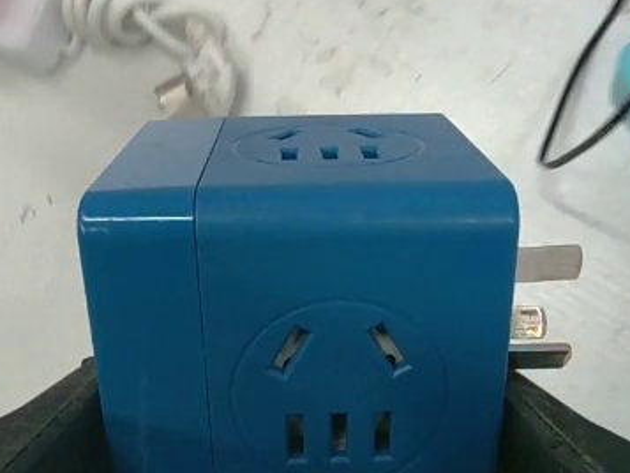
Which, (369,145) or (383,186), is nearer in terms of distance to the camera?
(383,186)

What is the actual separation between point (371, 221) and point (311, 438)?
33mm

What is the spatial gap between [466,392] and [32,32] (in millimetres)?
355

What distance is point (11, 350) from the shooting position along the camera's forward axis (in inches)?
15.50

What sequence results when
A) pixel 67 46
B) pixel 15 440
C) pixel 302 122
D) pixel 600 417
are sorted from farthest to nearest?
pixel 67 46
pixel 600 417
pixel 302 122
pixel 15 440

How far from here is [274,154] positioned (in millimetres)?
121

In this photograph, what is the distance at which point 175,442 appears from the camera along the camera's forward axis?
0.108m

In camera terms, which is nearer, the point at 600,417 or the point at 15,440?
the point at 15,440

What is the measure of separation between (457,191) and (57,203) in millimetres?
338

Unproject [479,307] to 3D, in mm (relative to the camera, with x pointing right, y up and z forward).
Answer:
(22, -10, 103)

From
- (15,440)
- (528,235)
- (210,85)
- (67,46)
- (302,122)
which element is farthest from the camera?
(67,46)

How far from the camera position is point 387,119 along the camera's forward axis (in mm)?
147

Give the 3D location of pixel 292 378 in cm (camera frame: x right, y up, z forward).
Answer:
(-0.3, -2.0, 10.5)

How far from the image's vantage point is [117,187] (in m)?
0.104

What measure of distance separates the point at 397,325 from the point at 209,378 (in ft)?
0.088

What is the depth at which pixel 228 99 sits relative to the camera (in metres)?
0.370

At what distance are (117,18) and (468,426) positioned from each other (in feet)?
1.068

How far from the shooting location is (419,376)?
106mm

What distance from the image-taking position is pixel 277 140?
130mm

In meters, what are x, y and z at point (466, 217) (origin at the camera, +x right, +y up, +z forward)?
(0.020, 0.002, 0.100)

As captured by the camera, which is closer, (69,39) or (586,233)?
(586,233)

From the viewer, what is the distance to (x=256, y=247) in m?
0.099
